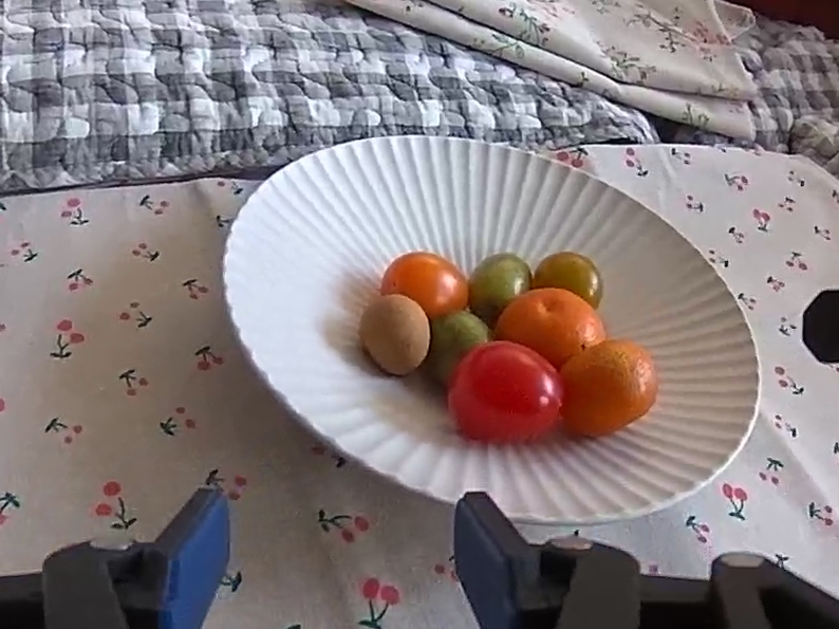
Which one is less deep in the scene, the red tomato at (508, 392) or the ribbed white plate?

The red tomato.

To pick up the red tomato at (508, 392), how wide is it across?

~38 millimeters.

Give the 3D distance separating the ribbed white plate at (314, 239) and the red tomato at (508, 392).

~112 millimeters.

